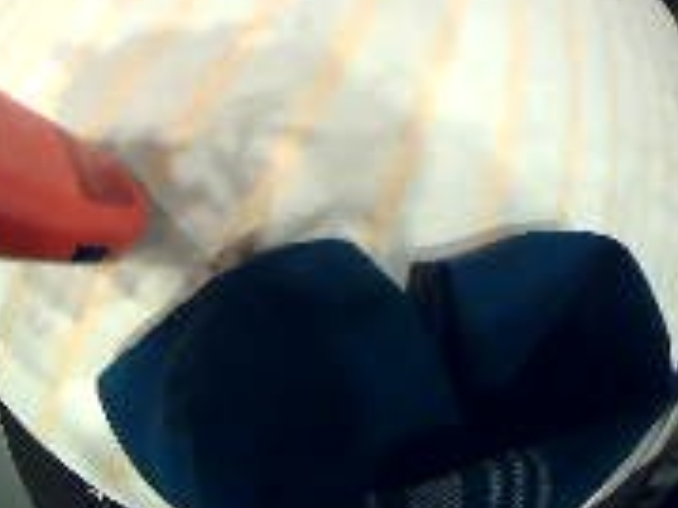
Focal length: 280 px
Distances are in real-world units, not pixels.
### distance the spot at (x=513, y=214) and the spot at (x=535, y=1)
8.6 inches

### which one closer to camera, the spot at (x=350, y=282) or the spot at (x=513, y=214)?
The spot at (x=350, y=282)

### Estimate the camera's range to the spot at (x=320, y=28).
6.0 inches

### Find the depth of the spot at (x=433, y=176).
6.6 inches

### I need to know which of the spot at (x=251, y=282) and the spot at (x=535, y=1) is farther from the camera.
The spot at (x=535, y=1)

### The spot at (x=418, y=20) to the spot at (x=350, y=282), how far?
7.4 inches

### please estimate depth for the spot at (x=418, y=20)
6.4 inches

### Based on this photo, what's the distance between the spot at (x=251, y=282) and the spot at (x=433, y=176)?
4.6 inches

